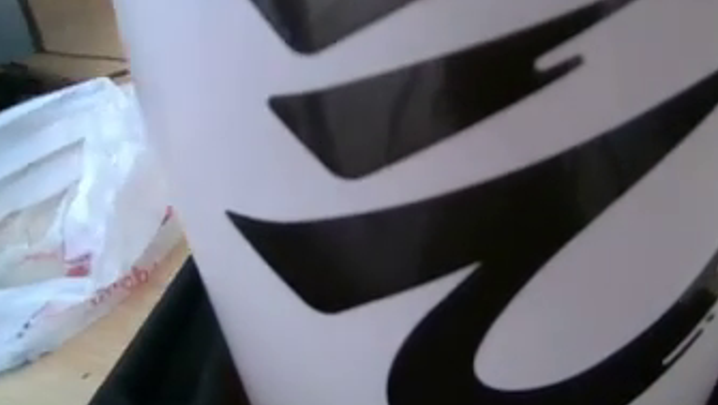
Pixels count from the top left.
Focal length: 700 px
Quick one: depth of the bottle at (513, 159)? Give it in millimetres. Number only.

54

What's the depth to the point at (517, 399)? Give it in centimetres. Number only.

6.7

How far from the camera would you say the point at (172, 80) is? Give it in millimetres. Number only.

62

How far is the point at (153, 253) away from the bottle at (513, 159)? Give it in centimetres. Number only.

44.7

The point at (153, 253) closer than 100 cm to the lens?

Yes

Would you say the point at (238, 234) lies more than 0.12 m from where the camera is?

No

